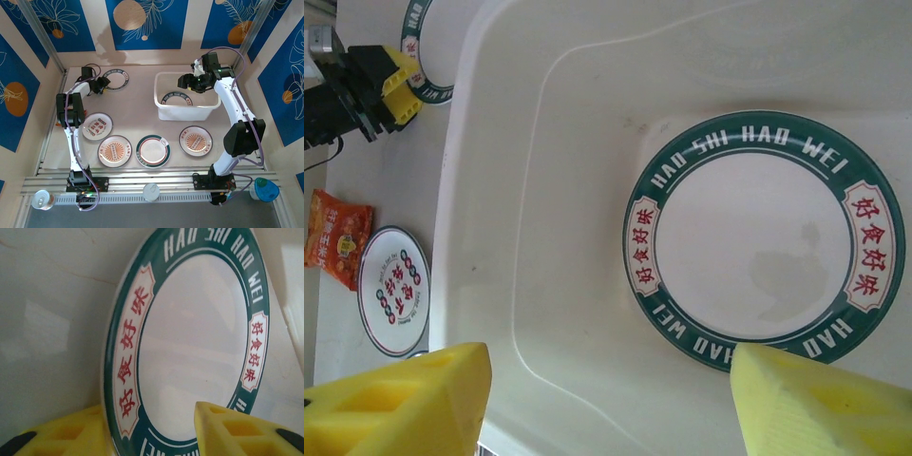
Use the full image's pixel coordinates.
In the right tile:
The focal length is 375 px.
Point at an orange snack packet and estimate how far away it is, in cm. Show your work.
Location: (340, 237)
Endpoints: (326, 271), (345, 201)
Span in the image = sqrt((345 - 326)^2 + (271 - 201)^2) = 73 px
Physical span: about 10.9 cm
Distance from the camera = focal length * physical span / span in the image = 375 * 10.9 / 73 = 56.0 cm
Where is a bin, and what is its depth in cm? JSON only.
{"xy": [494, 190], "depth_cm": 21.5}
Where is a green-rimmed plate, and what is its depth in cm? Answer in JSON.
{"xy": [760, 237], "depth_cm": 27.1}
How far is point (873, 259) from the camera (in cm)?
22.6
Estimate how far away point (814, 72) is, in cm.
21.1
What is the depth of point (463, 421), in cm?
7.9
